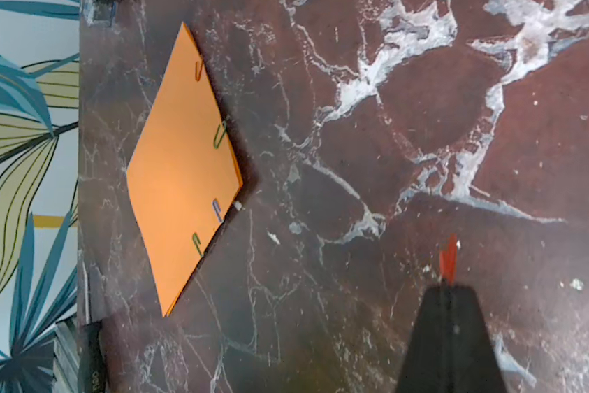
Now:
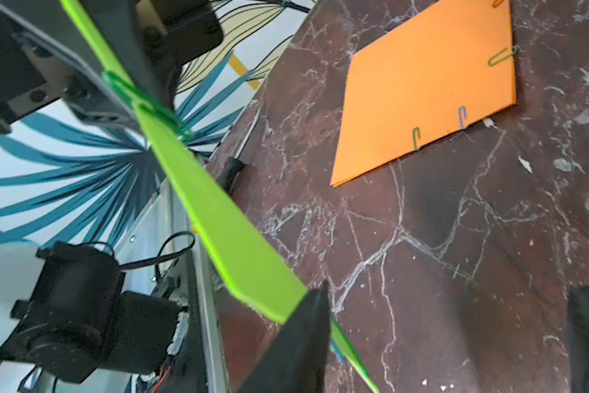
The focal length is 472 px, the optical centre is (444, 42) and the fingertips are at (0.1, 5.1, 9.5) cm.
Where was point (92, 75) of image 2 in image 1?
out of view
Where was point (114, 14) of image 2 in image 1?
out of view
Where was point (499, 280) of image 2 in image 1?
[295, 355]
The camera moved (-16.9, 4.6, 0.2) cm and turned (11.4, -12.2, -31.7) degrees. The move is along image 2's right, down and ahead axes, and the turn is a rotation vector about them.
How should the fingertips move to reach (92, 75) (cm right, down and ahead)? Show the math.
Same point in image 1: out of view, so can't triangulate
Estimated depth ≈ 16.4 cm
Right of the camera = (x − centre x) × depth ÷ focal length = (92 − 444) × 16.4 ÷ 472 = -12.2 cm
Down from the camera = (y − centre y) × depth ÷ focal length = (75 − 42) × 16.4 ÷ 472 = 1.1 cm
From the fingertips = (right, down, depth) − fingertips = (-12.2, 1.1, 16.4) − (0.1, 5.1, 9.5) = (-12.3, -4.0, 6.9) cm
Between the fingers? no
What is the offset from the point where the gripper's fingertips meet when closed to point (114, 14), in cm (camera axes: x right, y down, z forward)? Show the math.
Same point in image 1: out of view, so can't triangulate
Estimated depth ≈ 17.6 cm
Right of the camera = (x − centre x) × depth ÷ focal length = (114 − 444) × 17.6 ÷ 472 = -12.3 cm
Down from the camera = (y − centre y) × depth ÷ focal length = (14 − 42) × 17.6 ÷ 472 = -1.0 cm
From the fingertips = (right, down, depth) − fingertips = (-12.3, -1.0, 17.6) − (0.1, 5.1, 9.5) = (-12.4, -6.1, 8.1) cm
Between the fingers? no
